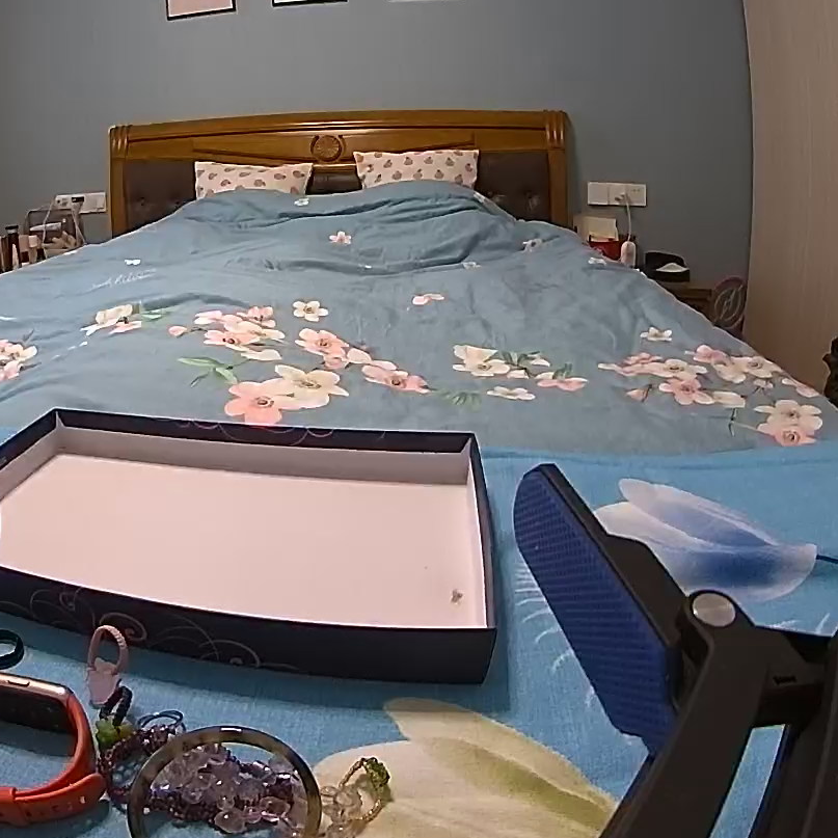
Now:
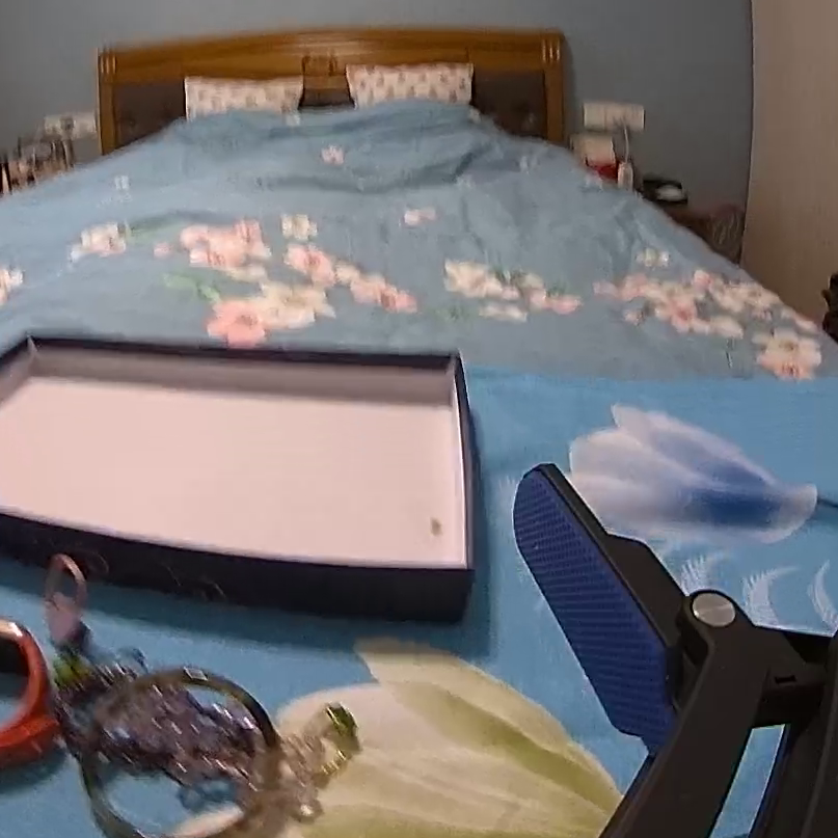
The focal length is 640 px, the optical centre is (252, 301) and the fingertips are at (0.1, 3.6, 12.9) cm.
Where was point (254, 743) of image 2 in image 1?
[294, 794]
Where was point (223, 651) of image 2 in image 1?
[259, 713]
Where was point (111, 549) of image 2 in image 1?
[148, 614]
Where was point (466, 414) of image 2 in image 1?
[482, 492]
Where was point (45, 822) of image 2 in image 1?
out of view
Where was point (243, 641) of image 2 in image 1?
[278, 703]
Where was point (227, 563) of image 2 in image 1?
[261, 627]
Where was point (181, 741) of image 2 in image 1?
[224, 793]
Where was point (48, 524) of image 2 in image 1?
[85, 589]
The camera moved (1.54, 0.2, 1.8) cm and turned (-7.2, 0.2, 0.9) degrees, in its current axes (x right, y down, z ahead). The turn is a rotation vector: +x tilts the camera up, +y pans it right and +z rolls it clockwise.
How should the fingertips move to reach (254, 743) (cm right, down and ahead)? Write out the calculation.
In image 1: (294, 794)
Lens distortion: too large to triangulate
Estimated depth ≈ 17.1 cm
Right of the camera ≈ 0.1 cm
Down from the camera ≈ 14.3 cm
Offset = (right, down, depth) - fingertips = (0.1, 14.3, 17.1) - (0.1, 3.6, 12.9) = (0.0, 10.7, 4.2) cm
Would the fingertips close on that exact spot? no
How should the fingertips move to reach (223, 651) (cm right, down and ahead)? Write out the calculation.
In image 1: (259, 713)
Lens distortion: too large to triangulate
Estimated depth ≈ 21.6 cm
Right of the camera ≈ -1.1 cm
Down from the camera ≈ 13.2 cm
Offset = (right, down, depth) - fingertips = (-1.1, 13.2, 21.6) - (0.1, 3.6, 12.9) = (-1.2, 9.6, 8.7) cm
Would the fingertips close on that exact spot? no
